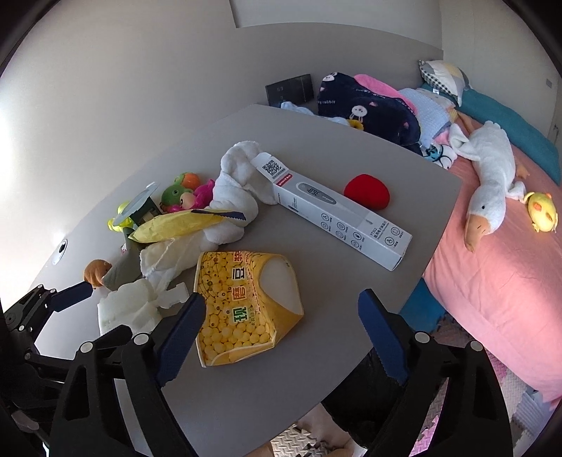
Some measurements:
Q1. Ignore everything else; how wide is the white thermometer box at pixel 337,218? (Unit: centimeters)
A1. Around 3.7 cm across.

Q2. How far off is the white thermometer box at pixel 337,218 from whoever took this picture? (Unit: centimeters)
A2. 17.9 cm or so.

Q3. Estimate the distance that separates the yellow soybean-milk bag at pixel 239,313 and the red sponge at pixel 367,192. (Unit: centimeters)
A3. Estimated: 16.4 cm.

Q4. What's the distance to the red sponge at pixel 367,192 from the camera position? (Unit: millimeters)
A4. Somewhere near 202 mm.

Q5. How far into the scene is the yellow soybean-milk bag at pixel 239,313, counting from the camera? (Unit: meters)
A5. 0.155 m from the camera.

